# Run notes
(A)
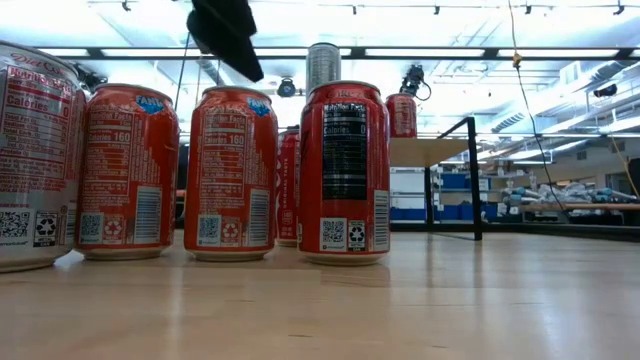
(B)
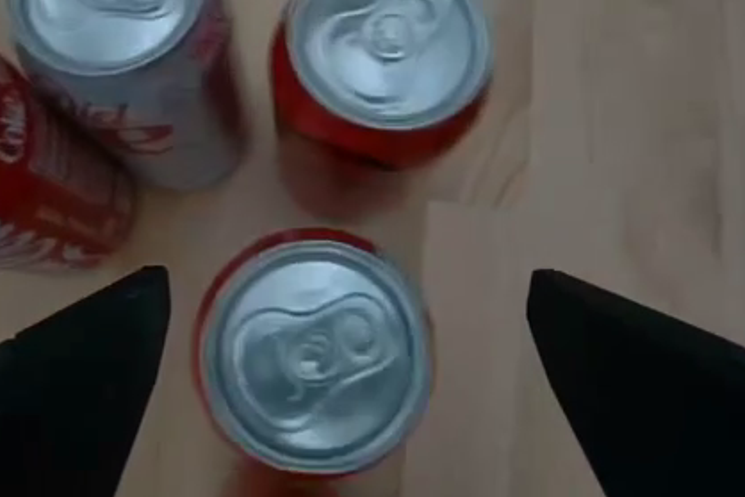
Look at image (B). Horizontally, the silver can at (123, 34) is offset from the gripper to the left.
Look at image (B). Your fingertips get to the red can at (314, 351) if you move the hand 0.007 m left, 0.032 m down and 0.028 m forward.
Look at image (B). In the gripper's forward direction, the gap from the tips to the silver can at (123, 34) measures 0.070 m.
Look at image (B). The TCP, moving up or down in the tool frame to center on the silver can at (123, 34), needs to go 0.043 m up.
